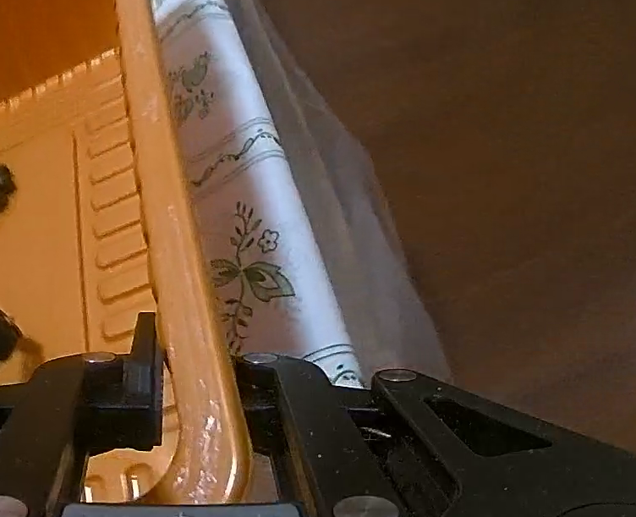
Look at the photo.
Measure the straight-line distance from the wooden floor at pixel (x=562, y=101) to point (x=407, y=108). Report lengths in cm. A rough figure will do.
24 cm.
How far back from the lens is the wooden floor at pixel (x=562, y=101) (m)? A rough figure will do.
0.85 m.
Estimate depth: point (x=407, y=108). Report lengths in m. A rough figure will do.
0.91 m.
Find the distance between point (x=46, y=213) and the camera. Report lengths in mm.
216 mm.
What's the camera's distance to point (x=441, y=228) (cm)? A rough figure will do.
80 cm.
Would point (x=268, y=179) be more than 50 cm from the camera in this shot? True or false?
False.
